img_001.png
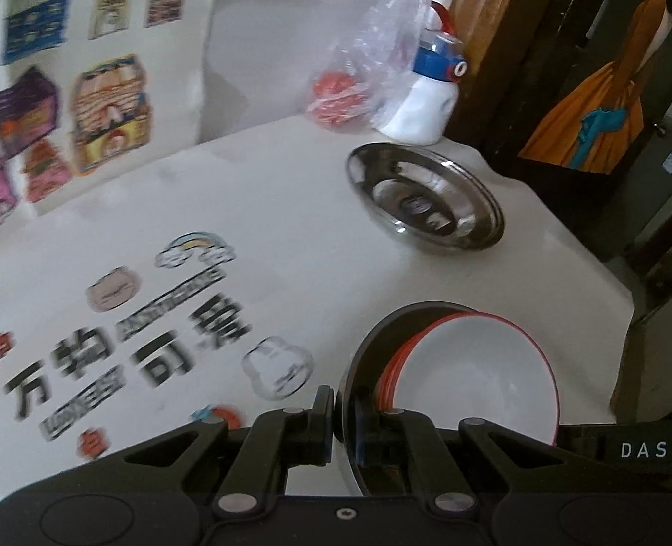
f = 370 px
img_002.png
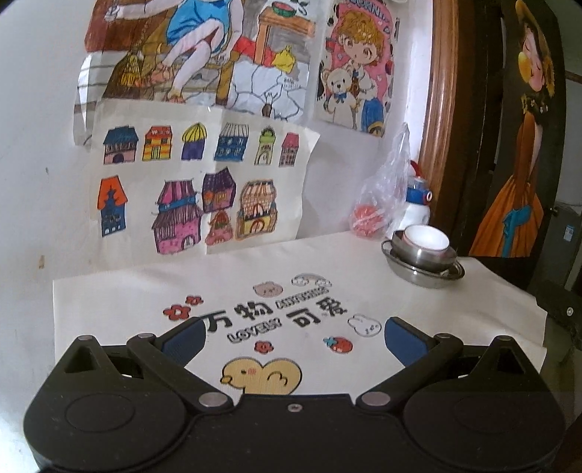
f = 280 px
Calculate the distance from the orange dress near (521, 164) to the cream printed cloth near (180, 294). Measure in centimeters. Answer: approx. 123.6 cm
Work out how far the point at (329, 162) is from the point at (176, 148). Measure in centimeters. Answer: approx. 31.8 cm
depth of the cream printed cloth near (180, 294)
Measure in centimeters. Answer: approx. 32.6 cm
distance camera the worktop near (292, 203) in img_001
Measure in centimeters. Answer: approx. 34.0 cm
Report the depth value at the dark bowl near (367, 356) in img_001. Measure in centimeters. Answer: approx. 14.9 cm
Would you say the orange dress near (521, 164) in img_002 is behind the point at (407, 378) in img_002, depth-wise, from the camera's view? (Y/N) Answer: Y
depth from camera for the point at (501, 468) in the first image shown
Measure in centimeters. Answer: approx. 6.4 cm
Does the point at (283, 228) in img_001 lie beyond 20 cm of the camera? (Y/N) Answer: Y
